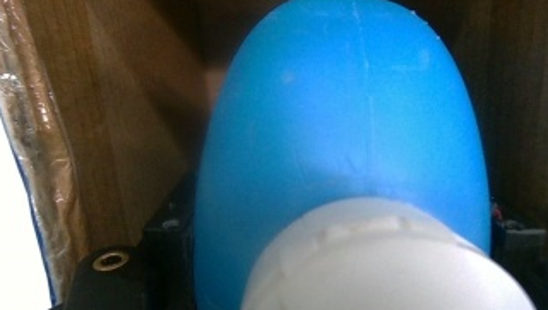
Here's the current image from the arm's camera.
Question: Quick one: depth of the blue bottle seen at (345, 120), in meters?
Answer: 0.071

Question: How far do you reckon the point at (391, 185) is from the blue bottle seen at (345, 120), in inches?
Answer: 0.6

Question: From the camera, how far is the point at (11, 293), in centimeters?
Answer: 25.9

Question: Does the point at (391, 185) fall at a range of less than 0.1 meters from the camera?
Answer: Yes.

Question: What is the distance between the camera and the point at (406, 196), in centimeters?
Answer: 7.0

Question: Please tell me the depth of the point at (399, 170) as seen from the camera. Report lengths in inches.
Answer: 2.8

